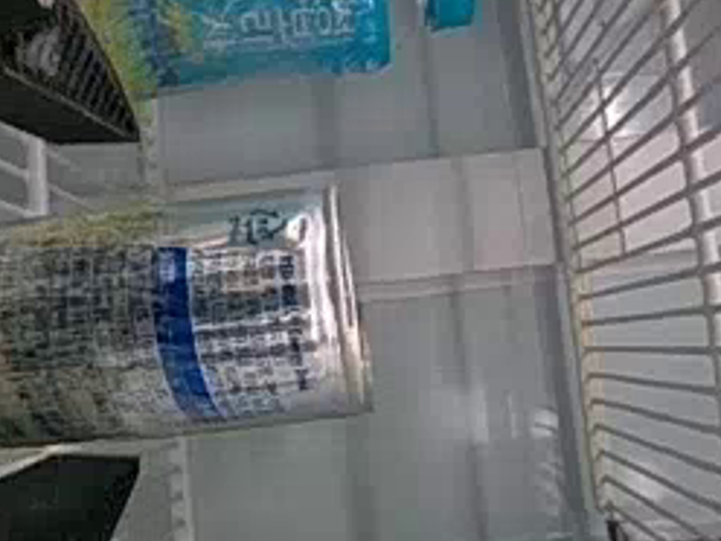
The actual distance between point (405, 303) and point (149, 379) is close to 32 centimetres.
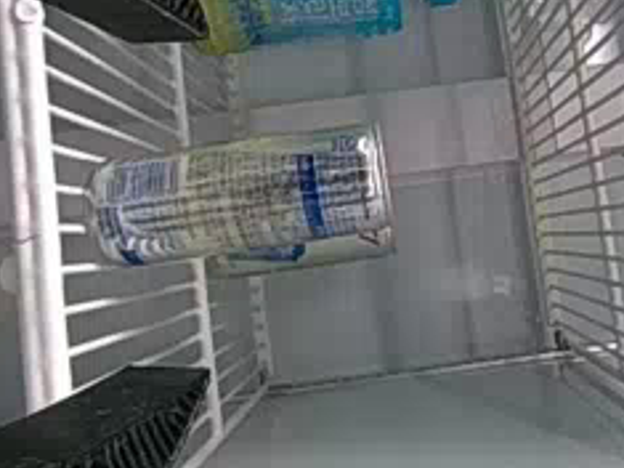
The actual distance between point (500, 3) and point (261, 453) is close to 46 centimetres.
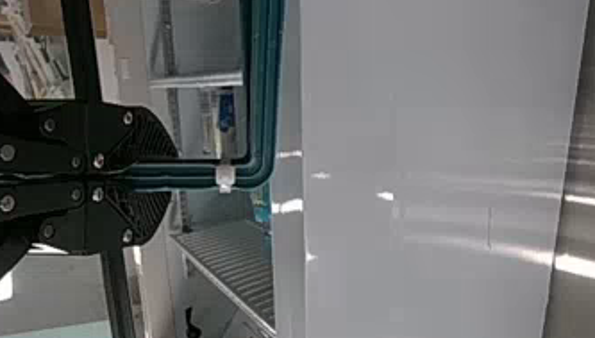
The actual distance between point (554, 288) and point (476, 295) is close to 22 centimetres.
